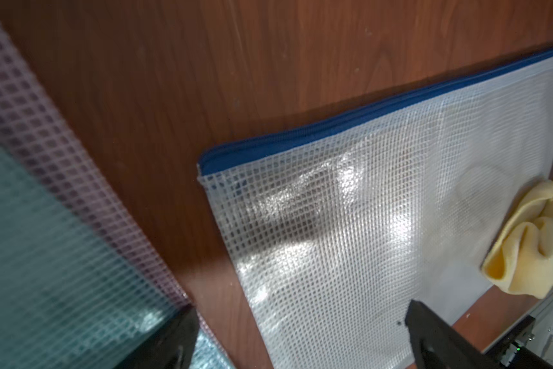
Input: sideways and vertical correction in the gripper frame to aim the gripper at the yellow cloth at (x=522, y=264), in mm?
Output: right by 234 mm; down by 88 mm
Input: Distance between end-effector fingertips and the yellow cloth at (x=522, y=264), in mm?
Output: 272 mm
